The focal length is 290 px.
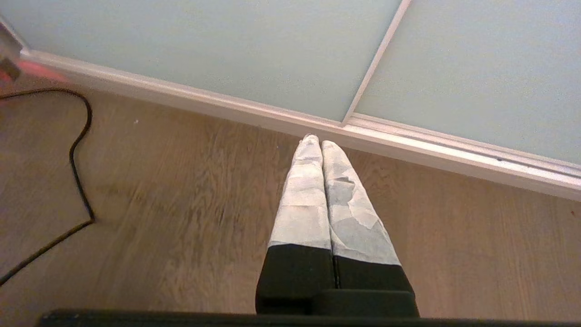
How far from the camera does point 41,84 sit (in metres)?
0.809

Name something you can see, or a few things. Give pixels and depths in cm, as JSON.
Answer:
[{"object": "floor", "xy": [190, 190], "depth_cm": 73.9}]

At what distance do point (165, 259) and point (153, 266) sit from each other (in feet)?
0.099

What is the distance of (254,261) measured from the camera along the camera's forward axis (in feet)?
2.254

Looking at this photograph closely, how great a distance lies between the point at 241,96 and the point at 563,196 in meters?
0.999

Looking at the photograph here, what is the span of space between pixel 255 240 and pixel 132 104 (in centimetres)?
51.5

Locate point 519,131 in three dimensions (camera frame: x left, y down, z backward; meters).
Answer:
(-0.542, -0.080, -0.696)

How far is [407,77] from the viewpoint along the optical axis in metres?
0.602

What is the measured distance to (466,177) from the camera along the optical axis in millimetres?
863

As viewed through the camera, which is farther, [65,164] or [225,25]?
[65,164]

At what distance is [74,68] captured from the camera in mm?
773

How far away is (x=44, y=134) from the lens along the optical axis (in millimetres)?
752

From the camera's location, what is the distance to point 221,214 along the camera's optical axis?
72.4 centimetres

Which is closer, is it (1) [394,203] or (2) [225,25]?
(2) [225,25]

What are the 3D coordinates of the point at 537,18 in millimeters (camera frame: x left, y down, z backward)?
(-383, -230, -455)

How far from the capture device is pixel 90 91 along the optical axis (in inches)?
32.25

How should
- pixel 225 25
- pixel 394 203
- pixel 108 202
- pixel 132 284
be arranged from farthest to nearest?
pixel 394 203 > pixel 108 202 > pixel 132 284 > pixel 225 25

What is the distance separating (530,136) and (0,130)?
4.342ft
